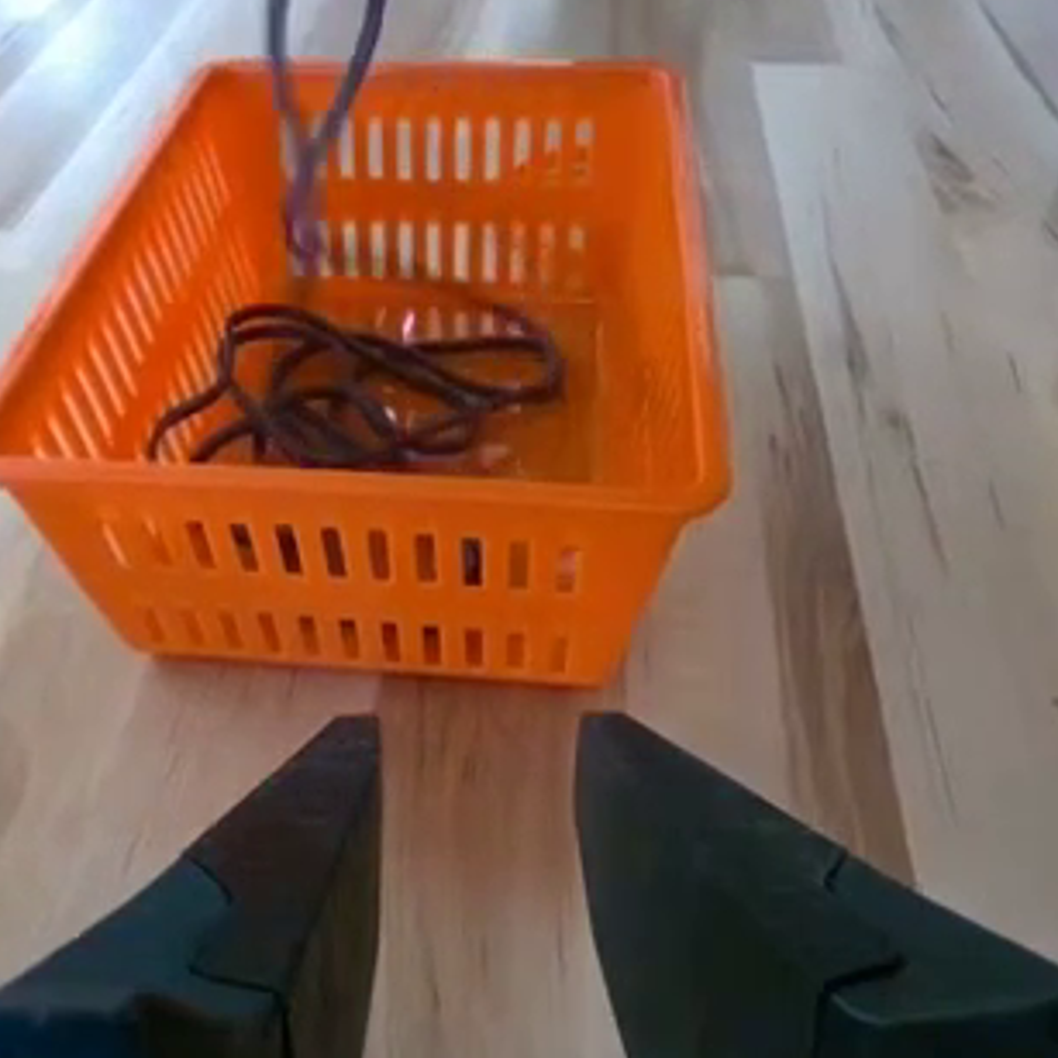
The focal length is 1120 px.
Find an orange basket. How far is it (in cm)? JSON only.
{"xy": [508, 184], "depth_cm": 26.7}
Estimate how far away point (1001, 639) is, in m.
0.202
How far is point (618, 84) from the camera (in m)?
0.250
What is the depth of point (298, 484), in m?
0.157
